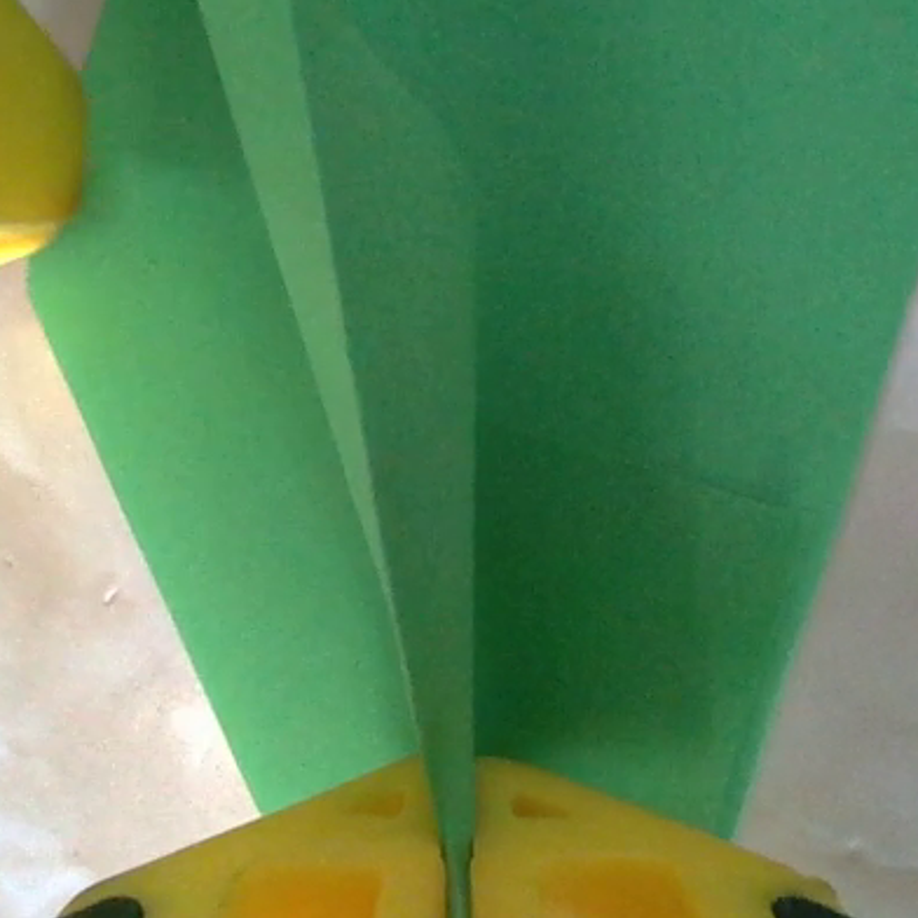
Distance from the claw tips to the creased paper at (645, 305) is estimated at 2 inches.
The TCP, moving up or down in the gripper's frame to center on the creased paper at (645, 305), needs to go 2 inches up.
